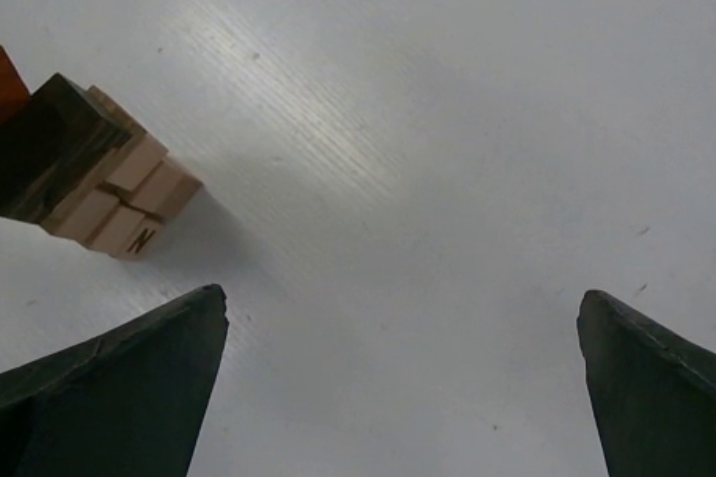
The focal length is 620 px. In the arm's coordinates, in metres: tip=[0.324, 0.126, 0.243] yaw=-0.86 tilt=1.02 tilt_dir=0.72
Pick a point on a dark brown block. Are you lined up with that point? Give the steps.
Dark brown block: pixel (41, 148)
Where the gripper would land, going straight down: (419, 310)
Gap right in the picture ~ -0.156 m
Gap up in the picture ~ 0.064 m
Picture right, in the arm's axes = (cos(yaw), sin(yaw)) = (cos(-0.86), sin(-0.86)) = (0.652, -0.758)
Picture up, in the arm's axes = (-sin(yaw), cos(yaw)) = (0.758, 0.652)
Move = gap right * picture right + gap up * picture up = -0.156 * (0.652, -0.758) + 0.064 * (0.758, 0.652) = (-0.053, 0.160) m
Target = tip + move = (0.324, 0.126) + (-0.053, 0.160) = (0.271, 0.286) m
Length of the move = sqrt((-0.053)**2 + 0.160**2) = 0.169 m
Lined up (within 0.02 m)? 0.169 >= 0.02, so no
